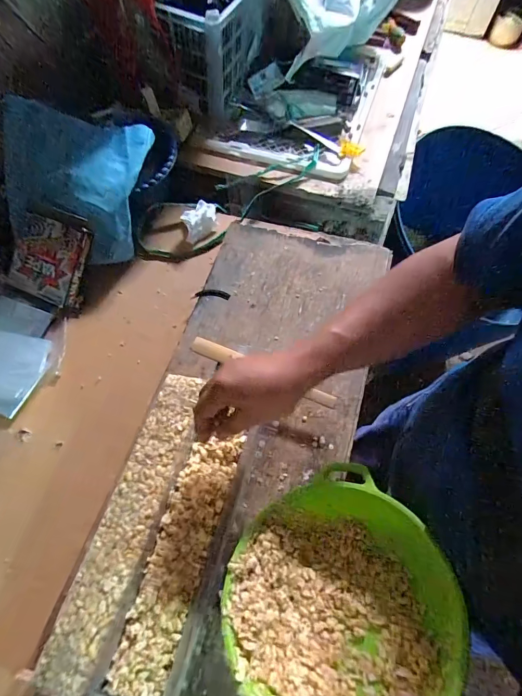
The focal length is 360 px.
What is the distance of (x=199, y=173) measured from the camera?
75.3 cm

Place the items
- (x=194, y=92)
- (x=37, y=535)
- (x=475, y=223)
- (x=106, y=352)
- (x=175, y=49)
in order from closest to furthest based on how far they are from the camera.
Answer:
(x=475, y=223), (x=37, y=535), (x=106, y=352), (x=175, y=49), (x=194, y=92)

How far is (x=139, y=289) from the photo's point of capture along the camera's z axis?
2.182 ft

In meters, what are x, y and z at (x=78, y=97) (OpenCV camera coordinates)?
(-0.335, -0.461, 0.668)

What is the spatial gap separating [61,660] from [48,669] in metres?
0.02

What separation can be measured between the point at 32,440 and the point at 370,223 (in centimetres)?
70.8

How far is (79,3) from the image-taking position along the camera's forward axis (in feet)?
2.04

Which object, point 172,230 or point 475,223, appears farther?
point 172,230

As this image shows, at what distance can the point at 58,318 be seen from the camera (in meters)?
0.63

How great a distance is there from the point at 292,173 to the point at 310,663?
2.535 feet

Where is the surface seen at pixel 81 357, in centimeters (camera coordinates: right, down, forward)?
(-30.2, 1.6, 60.5)

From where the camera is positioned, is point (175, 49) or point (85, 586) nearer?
point (85, 586)

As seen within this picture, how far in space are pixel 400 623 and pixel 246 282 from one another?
1.663 feet

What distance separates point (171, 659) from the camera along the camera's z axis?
14.69 inches

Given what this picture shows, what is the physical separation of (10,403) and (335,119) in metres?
0.84

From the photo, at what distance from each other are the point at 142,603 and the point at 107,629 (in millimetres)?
45

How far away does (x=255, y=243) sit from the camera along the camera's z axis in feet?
2.17

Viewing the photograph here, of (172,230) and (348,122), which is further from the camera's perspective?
(348,122)

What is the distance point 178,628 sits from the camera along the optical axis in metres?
0.38

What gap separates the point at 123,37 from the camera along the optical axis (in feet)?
2.15

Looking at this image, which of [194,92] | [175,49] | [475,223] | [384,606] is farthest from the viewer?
[194,92]

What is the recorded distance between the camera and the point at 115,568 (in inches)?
16.29

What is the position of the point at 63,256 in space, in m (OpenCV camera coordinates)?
(-0.340, -0.159, 0.623)
